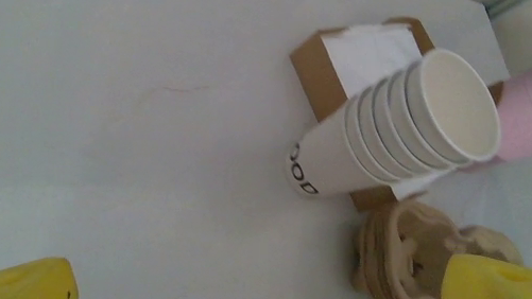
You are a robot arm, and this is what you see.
Where should a robot be, right or left of the paper cups at (402, 130), to push it away from the side edge of the picture it's nearest?
Right.

Imagine arms parked at each side of the frame. Which arm, left or right, would need to stretch more to reach the paper cups at (402, 130)?
Left.

